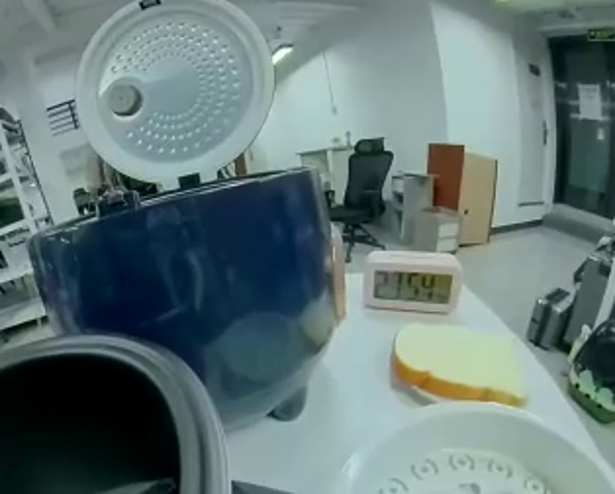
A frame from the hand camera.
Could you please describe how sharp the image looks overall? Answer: Somewhat soft and blurry
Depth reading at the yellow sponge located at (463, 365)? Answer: I'd say 11 inches.
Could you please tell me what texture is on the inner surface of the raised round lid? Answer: Rows of small raised bumps
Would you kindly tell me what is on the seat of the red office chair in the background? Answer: The office chair is black rather than red, and nothing is clearly visible on its seat.
